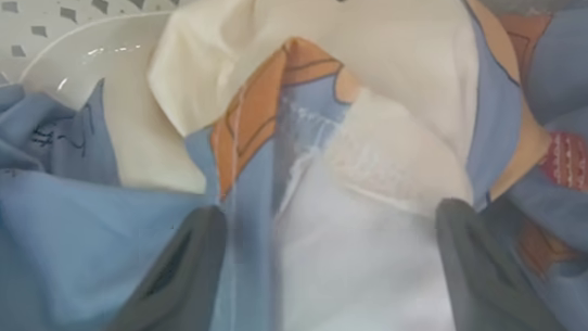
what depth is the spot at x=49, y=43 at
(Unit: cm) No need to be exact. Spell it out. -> fifteen centimetres
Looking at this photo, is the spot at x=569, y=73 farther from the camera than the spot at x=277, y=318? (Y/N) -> Y
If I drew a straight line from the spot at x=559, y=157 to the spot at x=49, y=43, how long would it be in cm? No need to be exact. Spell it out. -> fourteen centimetres
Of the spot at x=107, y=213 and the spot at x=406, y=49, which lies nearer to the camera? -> the spot at x=406, y=49
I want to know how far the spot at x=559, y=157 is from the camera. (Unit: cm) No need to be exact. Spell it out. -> fourteen centimetres
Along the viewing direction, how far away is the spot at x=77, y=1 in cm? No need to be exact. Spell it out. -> fourteen centimetres
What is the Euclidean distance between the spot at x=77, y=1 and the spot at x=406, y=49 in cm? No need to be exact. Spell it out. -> nine centimetres
